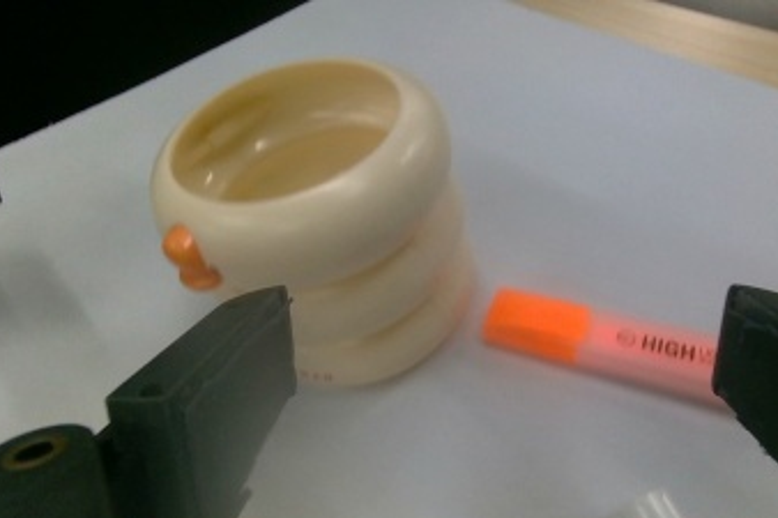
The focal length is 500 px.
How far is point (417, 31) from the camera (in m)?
0.40
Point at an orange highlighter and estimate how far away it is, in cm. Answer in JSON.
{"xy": [659, 355], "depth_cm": 18.6}
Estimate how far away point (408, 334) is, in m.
0.19
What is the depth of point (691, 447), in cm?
17.7
